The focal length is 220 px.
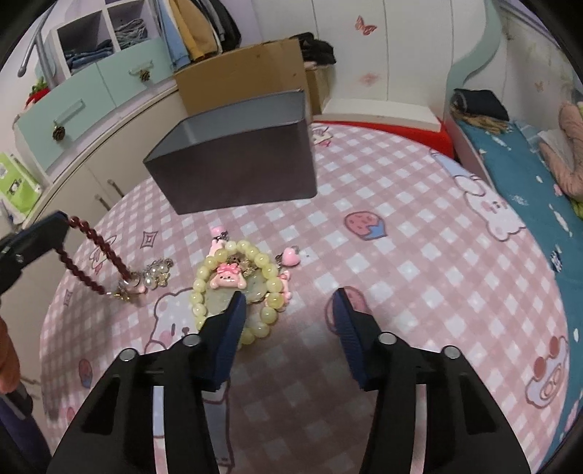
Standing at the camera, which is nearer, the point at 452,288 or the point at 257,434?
the point at 257,434

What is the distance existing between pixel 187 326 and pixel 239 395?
5.9cm

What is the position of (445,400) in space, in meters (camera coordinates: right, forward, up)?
(0.049, 0.043, -0.049)

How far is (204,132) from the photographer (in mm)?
228

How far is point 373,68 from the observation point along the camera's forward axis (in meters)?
0.964

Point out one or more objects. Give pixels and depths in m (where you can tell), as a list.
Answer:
- round pink checked table (419, 255): 0.133 m
- pink clip (219, 233): 0.173 m
- small pink heart charm (290, 257): 0.144 m
- pale yellow bead bracelet (237, 288)

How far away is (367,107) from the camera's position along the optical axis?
1.044 meters

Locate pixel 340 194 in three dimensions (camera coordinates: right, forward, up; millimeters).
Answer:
(45, 182, 41)

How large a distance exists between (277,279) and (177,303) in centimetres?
8.0

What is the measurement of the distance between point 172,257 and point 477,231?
0.835ft

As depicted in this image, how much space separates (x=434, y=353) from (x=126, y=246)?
0.273 m

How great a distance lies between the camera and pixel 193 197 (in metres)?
0.190

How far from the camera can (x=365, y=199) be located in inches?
6.81

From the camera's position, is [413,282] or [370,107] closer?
[413,282]

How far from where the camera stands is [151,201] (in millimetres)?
242

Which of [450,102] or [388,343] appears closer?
[388,343]

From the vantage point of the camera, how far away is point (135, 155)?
644 mm

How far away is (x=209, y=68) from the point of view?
595 millimetres
